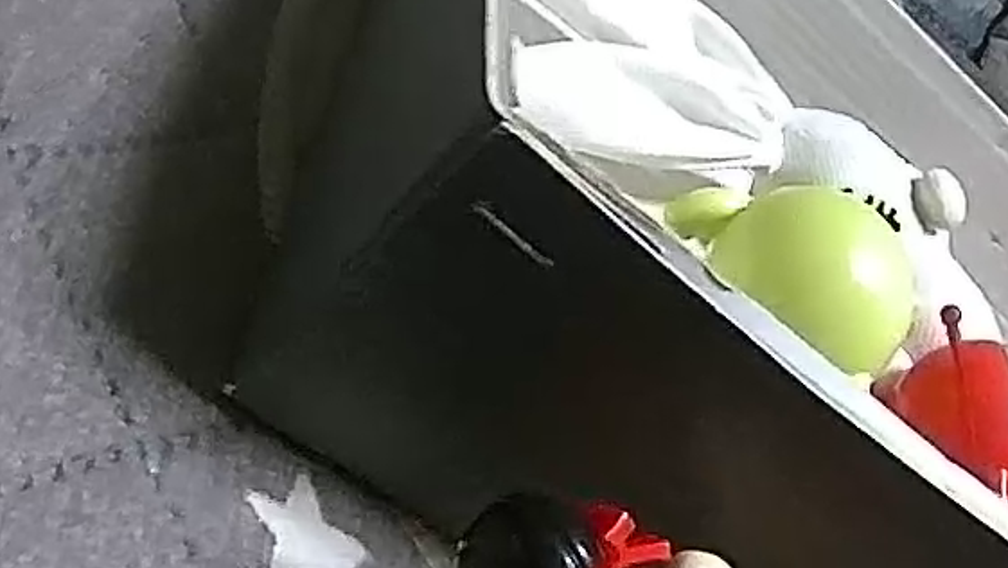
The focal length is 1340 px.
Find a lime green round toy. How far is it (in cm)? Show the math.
Location: (814, 256)
Endpoints: (743, 204), (907, 327)
Span in the image = √((907 − 743)² + (327 − 204)²) = 205 px
Physical span ≈ 4.6 cm
Distance from the camera = focal length × physical span ÷ span in the image = 1340 × 4.6 ÷ 205 = 30.1 cm
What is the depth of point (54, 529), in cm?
17.1
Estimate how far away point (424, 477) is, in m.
0.210
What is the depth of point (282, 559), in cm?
19.7
